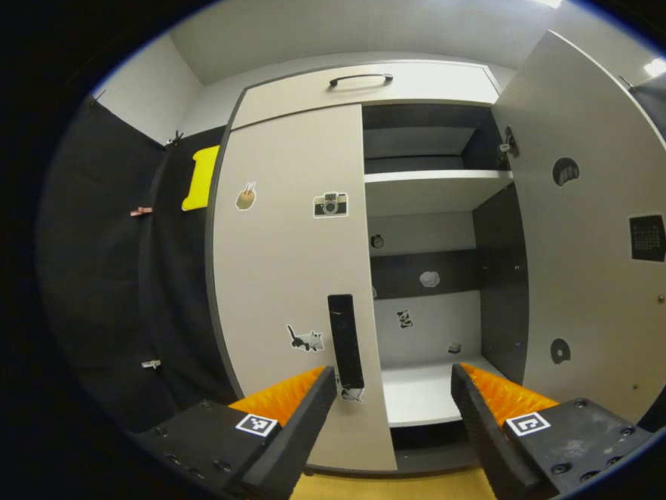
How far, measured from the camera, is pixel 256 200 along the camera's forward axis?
1.193 feet

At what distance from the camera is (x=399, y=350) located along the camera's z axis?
59.0 centimetres

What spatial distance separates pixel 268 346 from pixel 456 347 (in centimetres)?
50.4

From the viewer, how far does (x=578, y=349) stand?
137 mm

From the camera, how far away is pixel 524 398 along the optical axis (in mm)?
65

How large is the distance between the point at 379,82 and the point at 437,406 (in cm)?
69.7

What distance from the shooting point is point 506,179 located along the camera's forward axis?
31.0 centimetres

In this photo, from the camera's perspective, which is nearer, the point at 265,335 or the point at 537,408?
the point at 537,408

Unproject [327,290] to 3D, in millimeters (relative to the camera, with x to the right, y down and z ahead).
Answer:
(-8, 62, 325)

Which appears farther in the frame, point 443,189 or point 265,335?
point 443,189

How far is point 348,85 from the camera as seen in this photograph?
1.159 ft

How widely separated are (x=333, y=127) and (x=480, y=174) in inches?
10.05

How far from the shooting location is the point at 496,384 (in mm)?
87

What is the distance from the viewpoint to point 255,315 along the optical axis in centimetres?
34.9

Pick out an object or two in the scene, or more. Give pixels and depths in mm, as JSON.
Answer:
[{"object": "shelves", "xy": [430, 186], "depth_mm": 380}, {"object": "closed top drawer", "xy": [360, 78], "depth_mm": 350}]

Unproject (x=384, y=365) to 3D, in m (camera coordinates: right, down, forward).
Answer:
(0.126, 0.365, 0.588)

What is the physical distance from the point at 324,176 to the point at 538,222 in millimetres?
315

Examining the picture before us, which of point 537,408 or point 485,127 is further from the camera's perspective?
point 485,127
